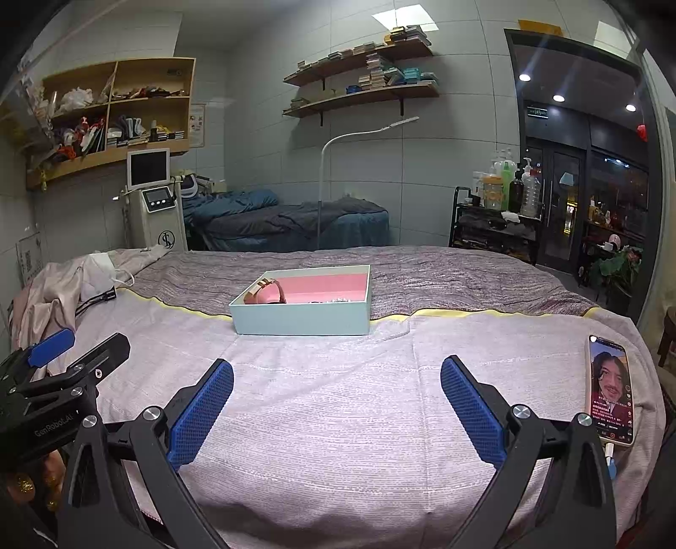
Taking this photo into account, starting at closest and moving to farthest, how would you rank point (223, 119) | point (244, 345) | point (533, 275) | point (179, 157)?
point (244, 345) < point (533, 275) < point (179, 157) < point (223, 119)

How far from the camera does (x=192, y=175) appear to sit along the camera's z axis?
225.4 centimetres

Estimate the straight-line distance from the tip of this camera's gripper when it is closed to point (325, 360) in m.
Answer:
0.172

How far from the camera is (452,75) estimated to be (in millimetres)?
1043

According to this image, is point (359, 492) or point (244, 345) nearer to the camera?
point (359, 492)

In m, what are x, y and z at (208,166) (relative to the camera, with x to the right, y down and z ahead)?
(-1.558, -1.424, 2.599)

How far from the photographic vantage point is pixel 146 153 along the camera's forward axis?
4.234 ft

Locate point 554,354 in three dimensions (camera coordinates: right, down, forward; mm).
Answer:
(261, 84, 223)

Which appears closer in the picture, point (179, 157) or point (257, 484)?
point (257, 484)

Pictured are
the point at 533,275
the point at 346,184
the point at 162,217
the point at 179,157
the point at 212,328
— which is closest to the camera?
the point at 212,328

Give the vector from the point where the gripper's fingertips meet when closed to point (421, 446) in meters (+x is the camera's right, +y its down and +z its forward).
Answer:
(0.065, 0.092, 0.040)

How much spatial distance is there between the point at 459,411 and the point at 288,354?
25.1 cm

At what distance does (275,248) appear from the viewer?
1.317 meters

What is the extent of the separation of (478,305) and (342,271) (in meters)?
0.244

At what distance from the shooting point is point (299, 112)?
1.689 metres

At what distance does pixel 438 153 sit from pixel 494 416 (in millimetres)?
1590

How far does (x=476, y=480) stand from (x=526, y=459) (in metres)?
0.141

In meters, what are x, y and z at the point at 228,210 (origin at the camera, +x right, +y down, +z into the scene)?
(-0.836, -0.567, 1.801)

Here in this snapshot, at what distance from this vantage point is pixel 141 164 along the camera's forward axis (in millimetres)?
1290

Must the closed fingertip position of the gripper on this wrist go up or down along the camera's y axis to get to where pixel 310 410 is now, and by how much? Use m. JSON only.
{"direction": "down", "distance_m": 0.078}

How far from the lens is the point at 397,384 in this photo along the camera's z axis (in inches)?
9.40

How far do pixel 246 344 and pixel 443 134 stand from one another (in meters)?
1.523

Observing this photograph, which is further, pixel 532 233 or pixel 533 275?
pixel 532 233

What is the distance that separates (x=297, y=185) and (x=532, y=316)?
2101mm

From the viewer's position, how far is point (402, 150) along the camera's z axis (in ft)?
4.751

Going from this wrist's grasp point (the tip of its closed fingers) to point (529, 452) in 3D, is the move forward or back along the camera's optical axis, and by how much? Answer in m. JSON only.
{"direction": "back", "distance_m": 0.084}

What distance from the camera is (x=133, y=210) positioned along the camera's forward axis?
1.282 meters
